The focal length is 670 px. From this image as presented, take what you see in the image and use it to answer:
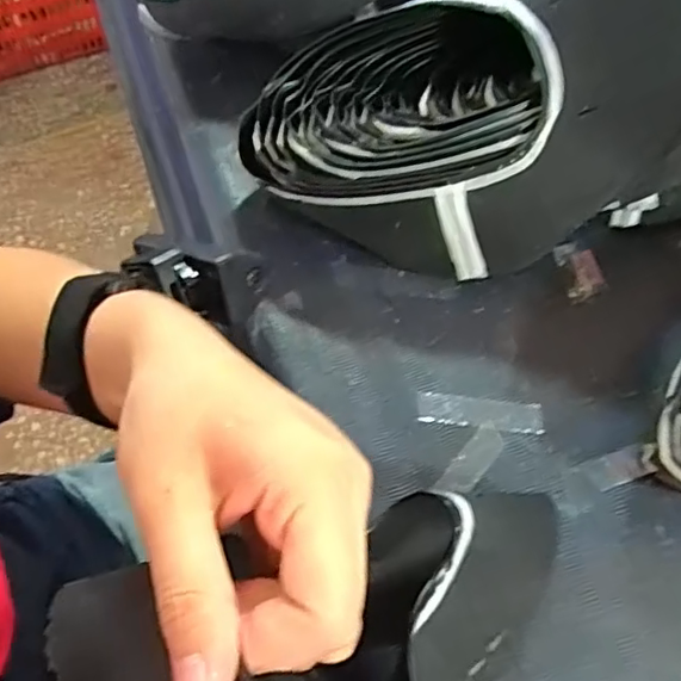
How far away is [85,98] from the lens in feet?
4.66

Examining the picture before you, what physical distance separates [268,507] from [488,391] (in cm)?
22.2

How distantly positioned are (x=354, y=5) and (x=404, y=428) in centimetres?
26.5

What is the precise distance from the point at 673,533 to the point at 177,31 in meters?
0.43

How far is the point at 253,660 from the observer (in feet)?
0.56

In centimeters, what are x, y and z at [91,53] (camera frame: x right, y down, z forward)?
(-53.6, -62.3, 137.9)

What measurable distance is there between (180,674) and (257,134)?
0.918 feet

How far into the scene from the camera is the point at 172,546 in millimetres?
178

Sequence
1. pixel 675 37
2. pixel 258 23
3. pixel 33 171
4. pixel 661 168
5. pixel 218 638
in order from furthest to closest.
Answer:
pixel 33 171
pixel 258 23
pixel 661 168
pixel 675 37
pixel 218 638

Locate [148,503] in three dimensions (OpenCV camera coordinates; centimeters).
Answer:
(-5.2, 4.3, 18.5)

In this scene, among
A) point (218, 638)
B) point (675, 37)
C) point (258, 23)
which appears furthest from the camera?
point (258, 23)

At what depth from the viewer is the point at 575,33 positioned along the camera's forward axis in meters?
0.32

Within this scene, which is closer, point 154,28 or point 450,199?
point 450,199

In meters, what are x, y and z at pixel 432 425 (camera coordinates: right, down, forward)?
(0.049, 0.043, 0.365)

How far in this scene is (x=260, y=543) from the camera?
22.0 cm

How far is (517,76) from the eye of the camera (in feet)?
1.27

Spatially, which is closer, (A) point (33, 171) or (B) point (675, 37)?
(B) point (675, 37)

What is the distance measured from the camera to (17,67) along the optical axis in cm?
140.1

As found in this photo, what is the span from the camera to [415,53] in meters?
0.38

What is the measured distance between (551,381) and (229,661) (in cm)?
26.1

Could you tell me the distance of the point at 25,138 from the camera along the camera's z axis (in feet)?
4.51

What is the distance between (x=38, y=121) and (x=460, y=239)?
52.19 inches

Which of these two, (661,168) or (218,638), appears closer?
(218,638)
